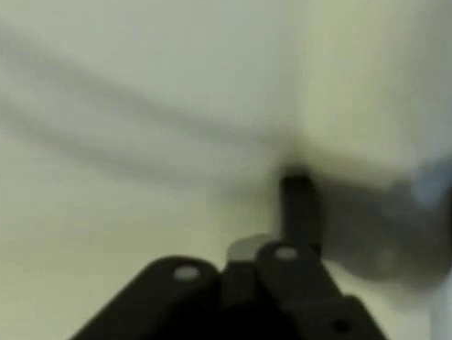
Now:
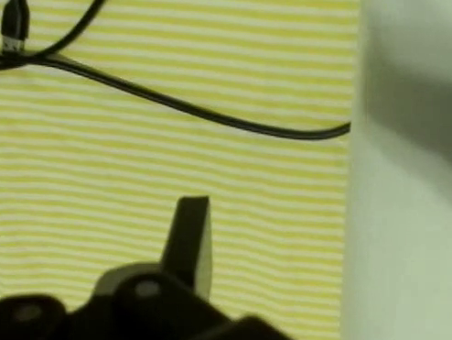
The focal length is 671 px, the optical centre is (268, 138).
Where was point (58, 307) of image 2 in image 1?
on the gripper
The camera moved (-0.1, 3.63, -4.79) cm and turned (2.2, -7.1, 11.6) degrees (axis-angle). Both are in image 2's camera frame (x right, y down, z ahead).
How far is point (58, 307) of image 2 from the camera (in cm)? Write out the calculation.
Same point in image 1: it moves with the camera, so can't triangulate
Depth by eye ≈ 11.0 cm
